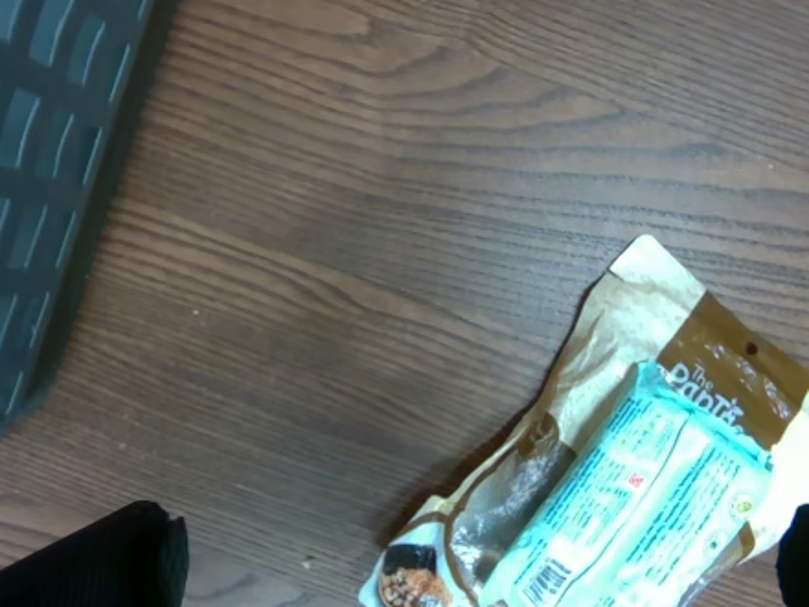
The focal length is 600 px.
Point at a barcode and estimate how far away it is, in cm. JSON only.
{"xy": [546, 584], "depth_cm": 25.5}
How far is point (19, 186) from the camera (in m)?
0.205
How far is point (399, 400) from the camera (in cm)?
30.1
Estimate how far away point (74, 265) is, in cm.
27.0
